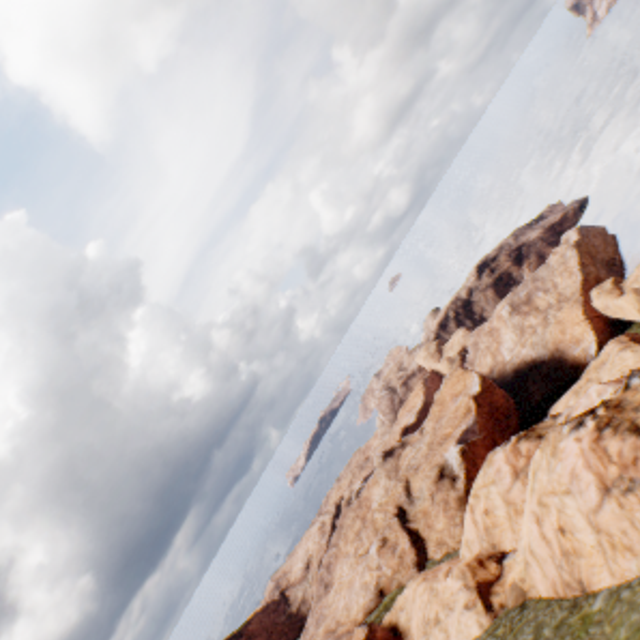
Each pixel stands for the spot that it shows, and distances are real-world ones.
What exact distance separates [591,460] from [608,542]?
147 inches

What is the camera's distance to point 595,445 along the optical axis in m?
35.7

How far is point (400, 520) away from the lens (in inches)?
2976

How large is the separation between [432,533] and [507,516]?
832 inches

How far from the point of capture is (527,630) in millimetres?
37809

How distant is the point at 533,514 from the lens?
39.0 m

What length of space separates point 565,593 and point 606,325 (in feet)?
165

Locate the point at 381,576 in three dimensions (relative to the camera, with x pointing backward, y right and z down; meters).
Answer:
(-73.27, 5.48, 26.08)

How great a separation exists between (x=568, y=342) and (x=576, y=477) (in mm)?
50973

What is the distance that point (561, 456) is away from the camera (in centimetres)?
3802

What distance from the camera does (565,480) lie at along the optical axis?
3706cm

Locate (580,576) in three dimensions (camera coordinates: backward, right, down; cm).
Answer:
(-3658, 1229, 1245)

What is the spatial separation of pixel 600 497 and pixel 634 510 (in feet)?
5.30

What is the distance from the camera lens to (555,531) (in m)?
37.9

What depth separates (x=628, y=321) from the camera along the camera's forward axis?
82.6 meters

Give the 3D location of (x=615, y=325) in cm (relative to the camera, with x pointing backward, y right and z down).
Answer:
(-8288, 3196, 35)

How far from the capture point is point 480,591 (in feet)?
148
